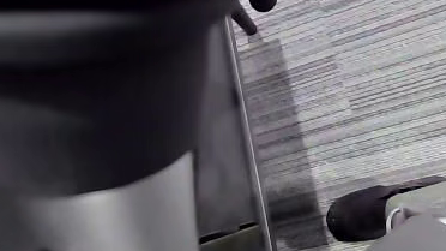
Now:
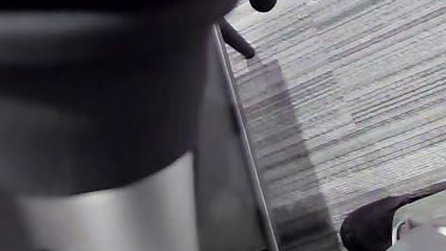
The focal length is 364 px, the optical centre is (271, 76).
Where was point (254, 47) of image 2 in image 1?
[257, 24]
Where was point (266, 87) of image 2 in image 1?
[266, 65]
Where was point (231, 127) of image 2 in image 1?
[230, 103]
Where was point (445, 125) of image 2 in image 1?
[442, 120]
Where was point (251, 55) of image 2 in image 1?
[252, 32]
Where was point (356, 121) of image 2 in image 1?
[353, 108]
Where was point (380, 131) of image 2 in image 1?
[377, 120]
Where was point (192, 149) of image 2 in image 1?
on the gripper
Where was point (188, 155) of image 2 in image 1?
on the gripper
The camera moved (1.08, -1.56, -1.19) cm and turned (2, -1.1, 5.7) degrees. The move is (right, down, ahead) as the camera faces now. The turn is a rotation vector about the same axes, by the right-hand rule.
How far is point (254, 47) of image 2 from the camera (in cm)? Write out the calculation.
In image 1: (257, 24)
Lens distortion: small
Corrected for the turn = (257, 24) rotated by (-2, 1.1, -5.7) degrees = (260, 38)
Parallax in y = 38 - 47 = -9 px, too small to triangulate
Depth by eye: about 70.7 cm
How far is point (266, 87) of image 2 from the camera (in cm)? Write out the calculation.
In image 1: (266, 65)
Lens distortion: small
Corrected for the turn = (266, 65) rotated by (-2, 1.1, -5.7) degrees = (273, 78)
Parallax in y = 78 - 87 = -9 px, too small to triangulate
Depth by eye: about 67.3 cm
